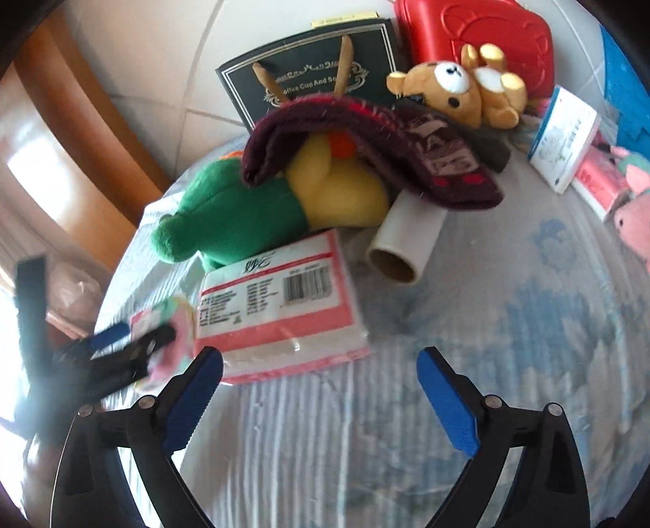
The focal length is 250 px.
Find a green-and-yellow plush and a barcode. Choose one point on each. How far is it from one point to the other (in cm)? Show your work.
Green-and-yellow plush: at (235, 215), depth ≈ 15.6 cm
Barcode: at (308, 284), depth ≈ 15.2 cm
Offset in the image plane ≈ 6.7 cm
Depth offset = 15.6 − 15.2 = 0.4 cm
Total distance = √(offset in the image plane² + depth offset²) = √(6.7² + 0.4²) = 6.7 cm
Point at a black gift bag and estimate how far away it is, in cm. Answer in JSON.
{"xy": [308, 68], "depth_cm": 26.6}
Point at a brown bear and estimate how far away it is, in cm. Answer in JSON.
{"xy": [459, 94], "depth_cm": 19.5}
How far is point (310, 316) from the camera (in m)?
0.14
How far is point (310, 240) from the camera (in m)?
0.17
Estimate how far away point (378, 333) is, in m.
0.18
